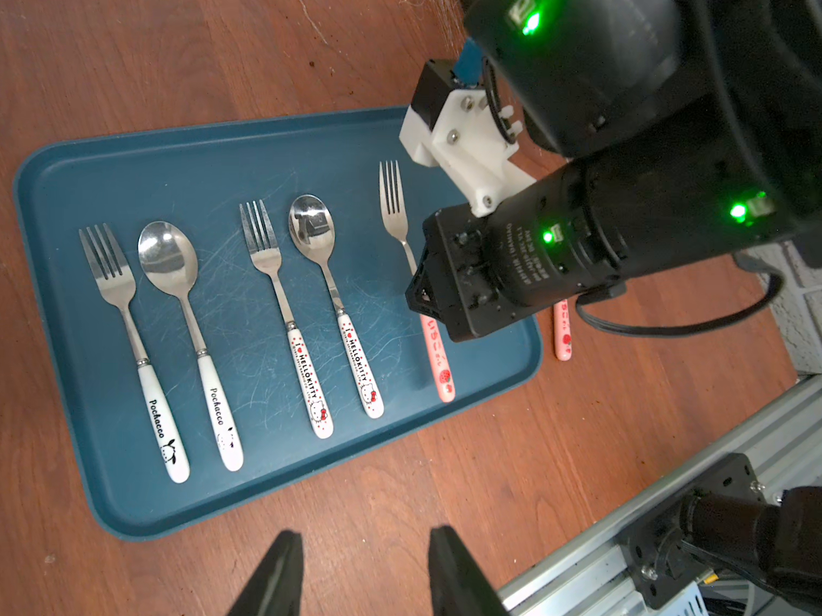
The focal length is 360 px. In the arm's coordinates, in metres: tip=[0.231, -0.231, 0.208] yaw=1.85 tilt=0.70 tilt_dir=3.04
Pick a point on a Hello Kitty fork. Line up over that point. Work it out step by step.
Hello Kitty fork: pixel (285, 313)
Going straight down, the gripper lands at: (295, 443)
Offset right in the picture ≈ -0.012 m
Offset up in the picture ≈ 0.094 m
Picture right, in the arm's axes = (cos(yaw), sin(yaw)) = (cos(1.85), sin(1.85)) = (-0.276, 0.961)
Picture up, in the arm's axes = (-sin(yaw), cos(yaw)) = (-0.961, -0.276)
Move = offset right × picture right + offset up × picture up = -0.012 × (-0.276, 0.961) + 0.094 × (-0.961, -0.276) = (-0.087, -0.037) m
Target = tip + move = (0.231, -0.231) + (-0.087, -0.037) = (0.144, -0.268) m
Length of the move = √((-0.087)² + (-0.037)²) = 0.095 m
Lined up to begin with (within 0.02 m)? 0.095 ≥ 0.02, so no
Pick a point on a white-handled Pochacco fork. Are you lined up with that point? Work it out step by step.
White-handled Pochacco fork: pixel (160, 418)
Going straight down, the gripper lands at: (295, 443)
Offset right in the picture ≈ -0.092 m
Offset up in the picture ≈ 0.020 m
Picture right, in the arm's axes = (cos(yaw), sin(yaw)) = (cos(1.85), sin(1.85)) = (-0.276, 0.961)
Picture up, in the arm's axes = (-sin(yaw), cos(yaw)) = (-0.961, -0.276)
Move = offset right × picture right + offset up × picture up = -0.092 × (-0.276, 0.961) + 0.020 × (-0.961, -0.276) = (0.006, -0.094) m
Target = tip + move = (0.231, -0.231) + (0.006, -0.094) = (0.237, -0.325) m
Length of the move = √(0.006² + (-0.094)²) = 0.094 m
Lined up (within 0.02 m)? 0.094 ≥ 0.02, so no
